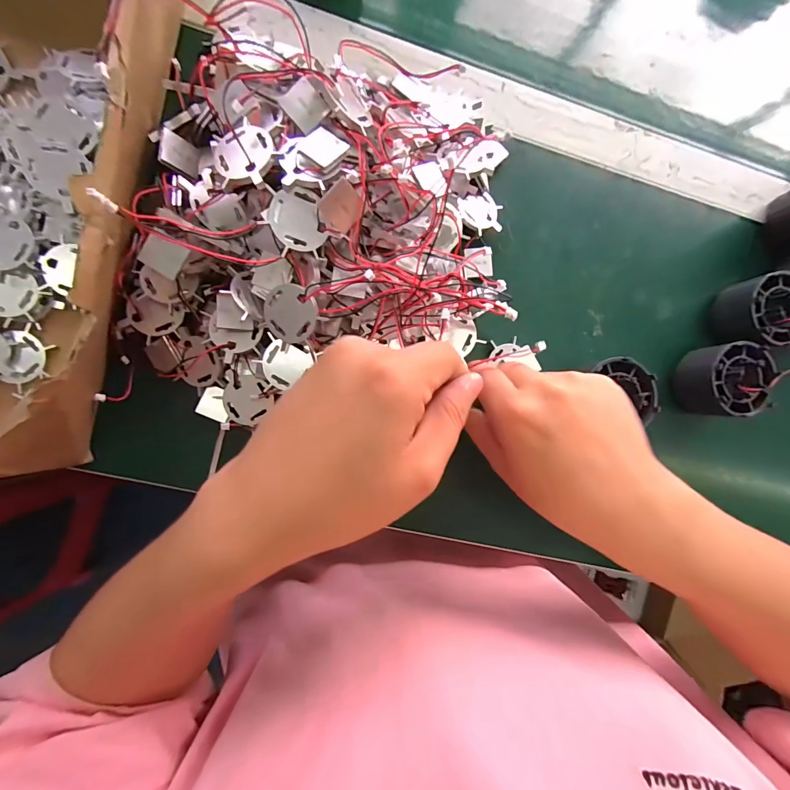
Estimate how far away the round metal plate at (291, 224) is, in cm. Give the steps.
Endpoints: (261, 215), (319, 215)
Real size ~ 3.1 cm
Size in the image = 319 - 261 = 58 px
Focal length ~ 370 px
Depth = focal length * real size / size in the image = 370 * 3.1 / 58 = 19.8 cm
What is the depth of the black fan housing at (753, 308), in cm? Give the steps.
Endpoints: (708, 309), (789, 309)
Real size ~ 6.1 cm
Size in the image = 789 - 708 = 81 px
Depth = focal length * real size / size in the image = 370 * 6.1 / 81 = 27.9 cm
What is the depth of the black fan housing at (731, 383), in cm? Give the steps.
Endpoints: (670, 377), (780, 377)
Real size ~ 8.0 cm
Size in the image = 780 - 670 = 110 px
Depth = focal length * real size / size in the image = 370 * 8.0 / 110 = 26.9 cm
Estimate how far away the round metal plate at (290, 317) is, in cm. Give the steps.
Endpoints: (290, 283), (290, 344)
Real size ~ 3.4 cm
Size in the image = 344 - 283 = 61 px
Depth = focal length * real size / size in the image = 370 * 3.4 / 61 = 20.6 cm
